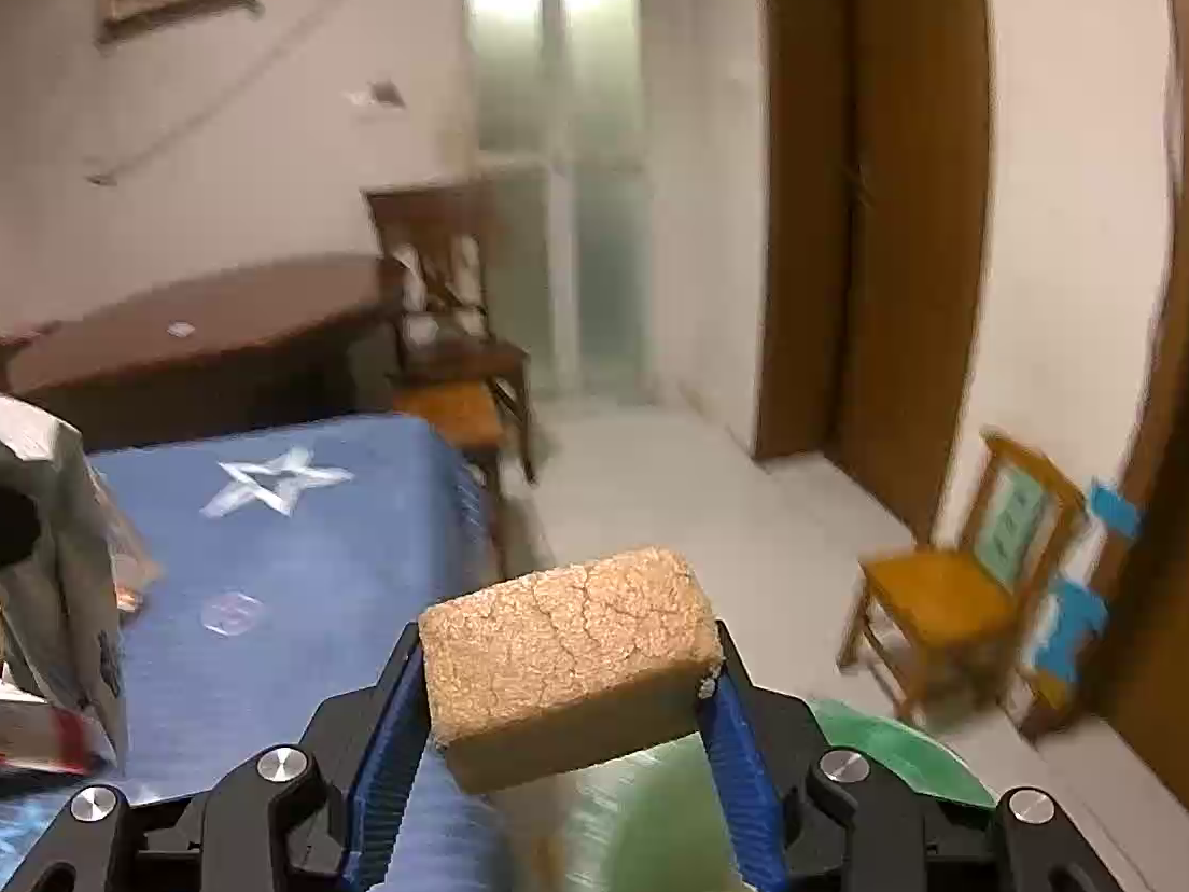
A grasp on the tan sponge block requires a jaw opening of about 4.6cm.
The real-world distance between the green bag at (646, 835) and the tan sponge block at (562, 669) is approximately 31.9cm.
The camera is separated from the green bag at (646, 835) by 35.1cm.
